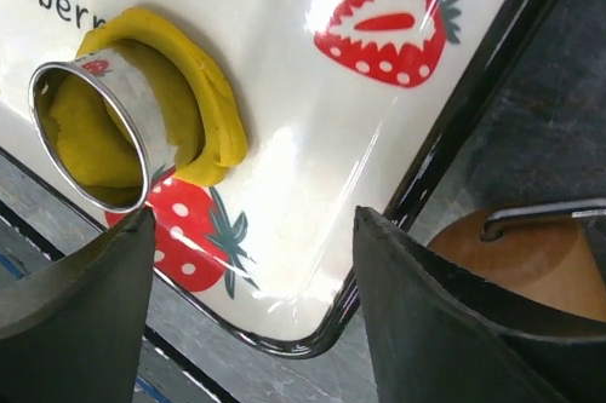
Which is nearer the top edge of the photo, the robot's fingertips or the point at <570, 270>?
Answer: The robot's fingertips are closer to the top edge than the point at <570, 270>.
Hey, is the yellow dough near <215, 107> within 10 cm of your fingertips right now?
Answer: Yep.
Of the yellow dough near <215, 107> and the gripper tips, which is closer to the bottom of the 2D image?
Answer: The gripper tips are closer to the bottom edge than the yellow dough near <215, 107>.
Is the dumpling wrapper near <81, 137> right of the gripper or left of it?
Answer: Left, judging by the image.
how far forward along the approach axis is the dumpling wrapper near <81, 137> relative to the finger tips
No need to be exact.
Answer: 5 cm or so.
